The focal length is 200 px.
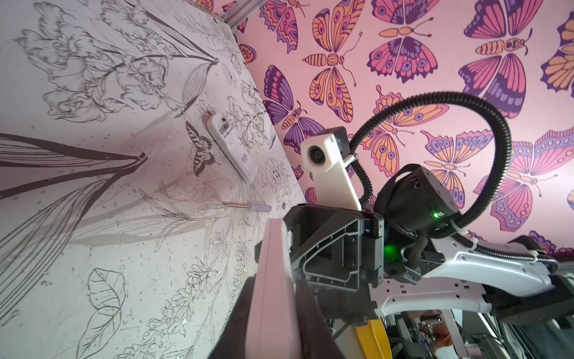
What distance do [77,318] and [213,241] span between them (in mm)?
162

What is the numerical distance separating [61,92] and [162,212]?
15.4 cm

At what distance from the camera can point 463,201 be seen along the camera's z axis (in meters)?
0.618

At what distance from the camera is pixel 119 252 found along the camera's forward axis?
0.207m

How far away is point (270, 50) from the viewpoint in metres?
0.656

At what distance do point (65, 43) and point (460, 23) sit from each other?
771 millimetres

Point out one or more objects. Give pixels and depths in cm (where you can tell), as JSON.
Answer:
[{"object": "clear-handled screwdriver", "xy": [250, 206]}, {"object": "remote control", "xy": [273, 280], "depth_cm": 8.4}]

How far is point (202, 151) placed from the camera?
1.165 ft

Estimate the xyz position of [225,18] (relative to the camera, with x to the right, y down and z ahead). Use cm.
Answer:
(-15.8, -46.2, 63.6)

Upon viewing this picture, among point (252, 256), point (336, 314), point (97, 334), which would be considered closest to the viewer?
point (97, 334)

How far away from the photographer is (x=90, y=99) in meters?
0.228

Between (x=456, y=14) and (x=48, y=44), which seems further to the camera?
(x=456, y=14)

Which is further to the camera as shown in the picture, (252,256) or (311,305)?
(252,256)

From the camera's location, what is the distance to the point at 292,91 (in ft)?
2.214

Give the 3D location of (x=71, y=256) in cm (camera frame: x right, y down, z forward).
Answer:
(-17.9, 6.7, 17.7)

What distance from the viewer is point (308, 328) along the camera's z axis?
0.210 ft

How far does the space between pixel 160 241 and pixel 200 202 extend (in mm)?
82

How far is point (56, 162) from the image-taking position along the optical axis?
7.39 inches
